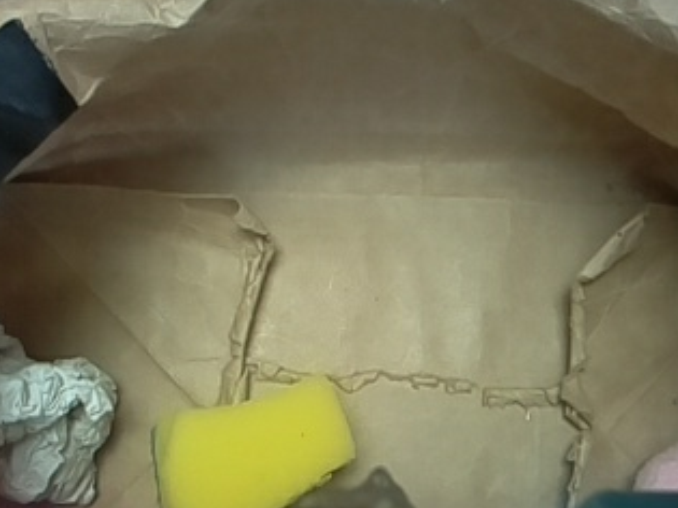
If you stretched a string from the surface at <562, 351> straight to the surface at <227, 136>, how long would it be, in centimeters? roughly 13.1cm
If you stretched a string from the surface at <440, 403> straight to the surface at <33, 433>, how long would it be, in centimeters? roughly 12.3cm
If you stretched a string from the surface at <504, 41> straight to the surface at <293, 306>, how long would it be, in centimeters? roughly 10.1cm
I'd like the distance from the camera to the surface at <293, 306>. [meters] Maybe 0.232m.
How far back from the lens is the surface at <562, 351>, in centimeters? It's 23.3cm away.
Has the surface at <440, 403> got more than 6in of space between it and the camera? yes
